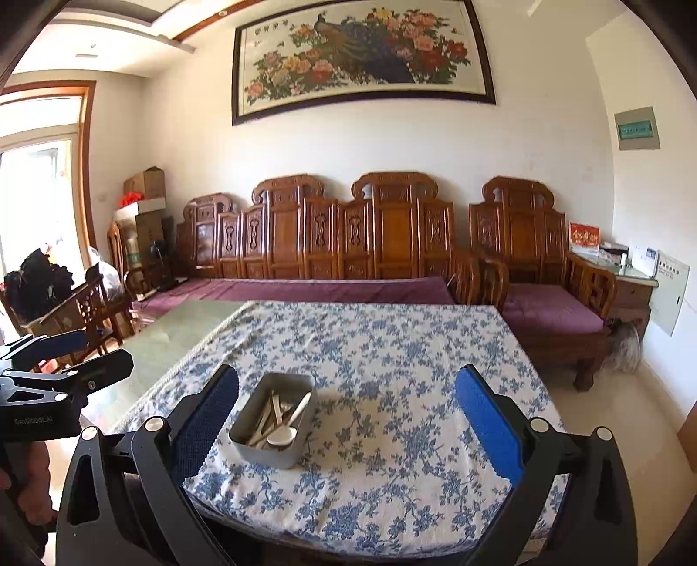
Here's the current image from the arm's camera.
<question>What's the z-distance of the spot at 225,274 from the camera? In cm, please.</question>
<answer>About 183.9 cm from the camera.</answer>
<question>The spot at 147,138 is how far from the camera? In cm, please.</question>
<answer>I'd say 171.9 cm.</answer>
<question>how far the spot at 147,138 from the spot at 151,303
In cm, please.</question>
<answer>Roughly 172.8 cm in a straight line.</answer>
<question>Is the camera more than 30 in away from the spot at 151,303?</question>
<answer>yes</answer>
